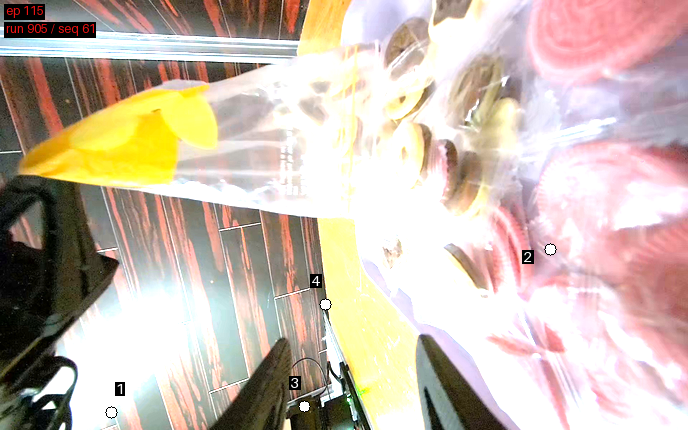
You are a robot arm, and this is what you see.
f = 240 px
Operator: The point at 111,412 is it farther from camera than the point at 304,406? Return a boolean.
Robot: True
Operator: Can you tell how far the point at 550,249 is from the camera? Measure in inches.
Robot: 3.5
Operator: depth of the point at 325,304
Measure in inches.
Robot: 32.7
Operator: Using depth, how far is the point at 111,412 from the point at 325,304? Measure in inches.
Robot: 25.6
